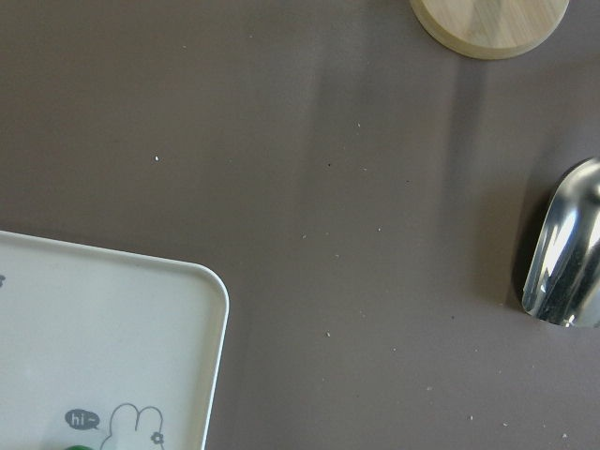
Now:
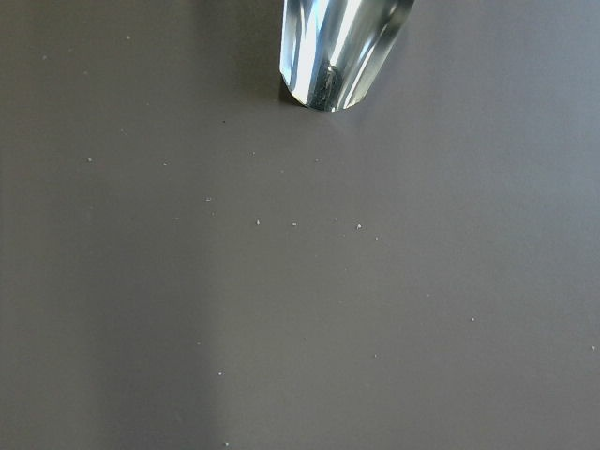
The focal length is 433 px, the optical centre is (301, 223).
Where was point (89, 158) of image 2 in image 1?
[328, 334]
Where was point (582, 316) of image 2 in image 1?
out of view
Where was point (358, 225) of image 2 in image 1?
[564, 434]
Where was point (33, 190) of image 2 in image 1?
[273, 356]
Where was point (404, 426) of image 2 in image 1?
out of view
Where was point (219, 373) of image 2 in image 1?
out of view
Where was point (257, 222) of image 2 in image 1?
[470, 417]
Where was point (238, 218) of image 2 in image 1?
[453, 411]
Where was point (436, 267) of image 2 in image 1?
out of view
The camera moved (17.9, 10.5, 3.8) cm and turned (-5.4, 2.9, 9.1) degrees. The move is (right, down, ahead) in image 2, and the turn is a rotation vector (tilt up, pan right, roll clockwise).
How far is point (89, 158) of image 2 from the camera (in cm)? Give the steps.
Match in image 1: (328, 334)
Lens distortion: small
Corrected for the turn = (328, 334) rotated by (5.4, -2.9, -9.1) degrees = (319, 288)
Shift in x = 319 - 89 = 230 px
Pixels from centre = 319 - 301 = 18 px
Depth = (focal length * move right - pixels from centre * move ahead) / shift = (433 * 17.9 - 18 * 3.8) / 230 = (7750.7 - 68.4) / 230 = 7682.3 / 230 = 33.4 cm
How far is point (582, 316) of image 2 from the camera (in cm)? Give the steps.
Match in image 1: out of view, so can't triangulate
Depth by eye ~ 36.5 cm
